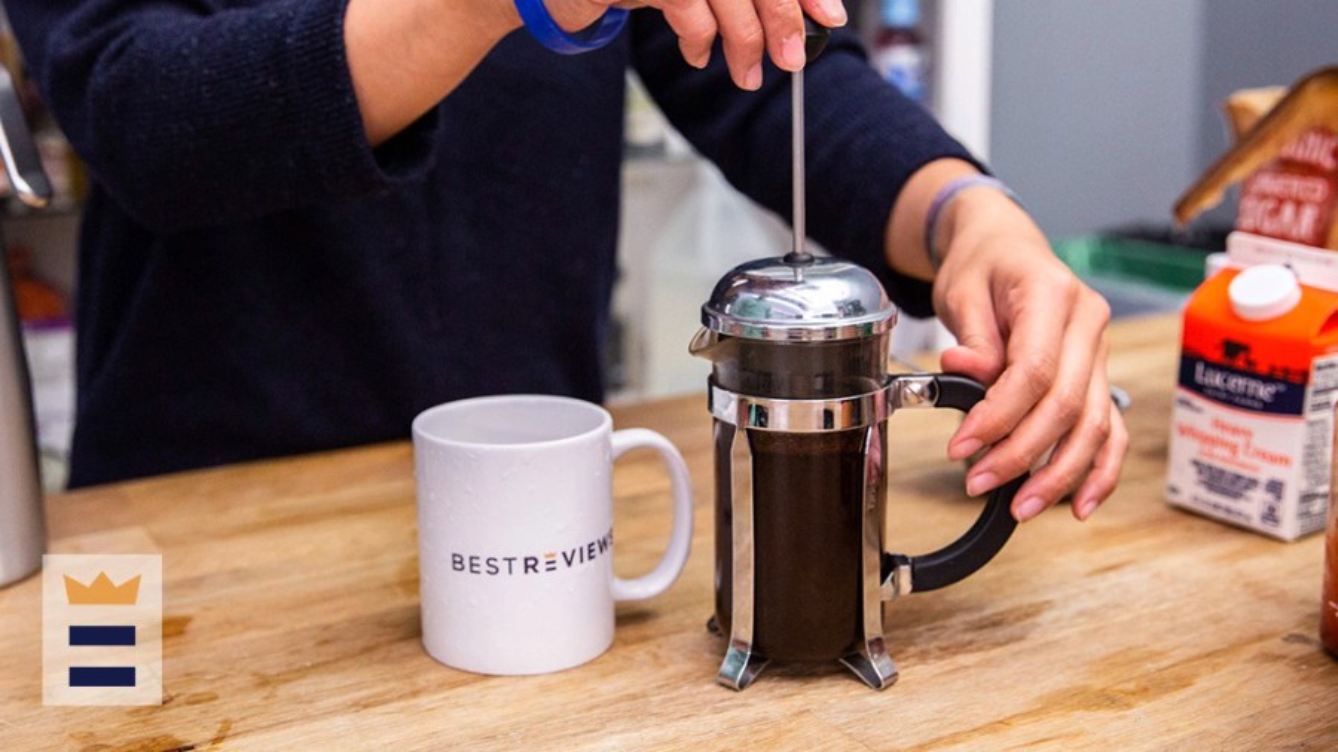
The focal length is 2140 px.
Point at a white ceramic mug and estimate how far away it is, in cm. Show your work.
Location: (527, 532)
Endpoints: (512, 672), (541, 396)
Apparent size = √((541 − 512)² + (672 − 396)²) = 278 px
True size ≈ 11.4 cm
Distance from the camera = focal length × true size ÷ apparent size = 2140 × 11.4 ÷ 278 = 87.8 cm
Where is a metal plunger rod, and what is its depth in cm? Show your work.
Location: (796, 122)
Endpoints: (796, 274), (810, 18)
Apparent size = √((810 − 796)² + (274 − 18)²) = 256 px
True size ≈ 10.1 cm
Distance from the camera = focal length × true size ÷ apparent size = 2140 × 10.1 ÷ 256 = 84.4 cm
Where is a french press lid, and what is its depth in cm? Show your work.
Location: (799, 300)
Endpoints: (706, 302), (895, 306)
Apparent size = √((895 − 706)² + (306 − 302)²) = 189 px
True size ≈ 7.3 cm
Distance from the camera = focal length × true size ÷ apparent size = 2140 × 7.3 ÷ 189 = 82.7 cm
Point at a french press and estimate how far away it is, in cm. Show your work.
Location: (816, 459)
Endpoints: (812, 27), (830, 656)
Apparent size = √((830 − 812)² + (656 − 27)²) = 629 px
True size ≈ 25.2 cm
Distance from the camera = focal length × true size ÷ apparent size = 2140 × 25.2 ÷ 629 = 85.7 cm
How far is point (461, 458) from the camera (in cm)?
86.2
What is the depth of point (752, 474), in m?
0.857
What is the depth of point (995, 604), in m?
0.951
